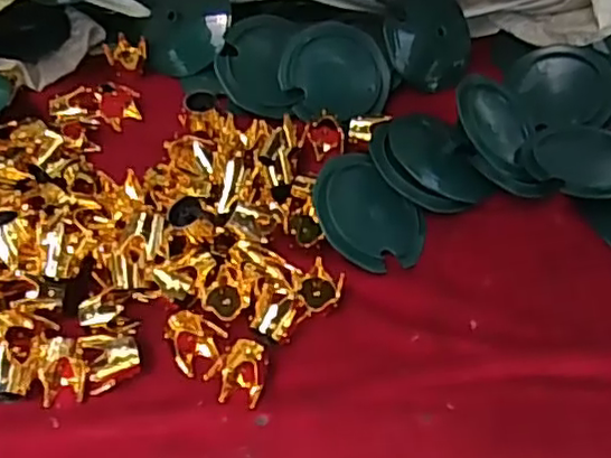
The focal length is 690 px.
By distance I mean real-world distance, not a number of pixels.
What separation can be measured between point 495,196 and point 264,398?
193mm

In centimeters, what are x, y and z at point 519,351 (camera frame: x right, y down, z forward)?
(11.4, 6.5, 36.5)

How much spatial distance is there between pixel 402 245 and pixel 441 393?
9.3 centimetres

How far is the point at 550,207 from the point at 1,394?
32.5 cm

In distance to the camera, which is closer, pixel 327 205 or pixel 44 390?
pixel 44 390

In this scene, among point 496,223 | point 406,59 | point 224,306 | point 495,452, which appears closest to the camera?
point 495,452

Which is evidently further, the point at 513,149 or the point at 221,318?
the point at 513,149

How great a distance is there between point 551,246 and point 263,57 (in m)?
0.227

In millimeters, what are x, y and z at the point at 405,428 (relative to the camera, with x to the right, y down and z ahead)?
(50, 98, 340)

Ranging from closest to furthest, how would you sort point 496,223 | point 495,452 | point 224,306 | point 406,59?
point 495,452, point 224,306, point 496,223, point 406,59

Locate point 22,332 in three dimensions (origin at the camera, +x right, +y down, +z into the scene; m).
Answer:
(-0.142, 0.052, 0.354)

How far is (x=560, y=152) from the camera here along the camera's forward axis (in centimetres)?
43.1

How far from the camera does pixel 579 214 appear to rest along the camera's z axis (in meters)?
0.417

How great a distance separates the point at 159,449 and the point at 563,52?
1.183 feet

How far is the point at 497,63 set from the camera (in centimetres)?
52.1

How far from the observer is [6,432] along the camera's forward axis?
1.120ft

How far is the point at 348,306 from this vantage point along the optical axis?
15.02 inches

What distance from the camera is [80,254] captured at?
37.8 centimetres

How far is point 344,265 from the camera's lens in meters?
0.393

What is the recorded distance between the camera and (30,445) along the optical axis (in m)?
0.338

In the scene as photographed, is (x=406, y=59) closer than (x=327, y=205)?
No

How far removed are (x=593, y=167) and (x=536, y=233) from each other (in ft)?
0.187

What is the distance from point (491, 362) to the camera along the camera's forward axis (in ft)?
1.185
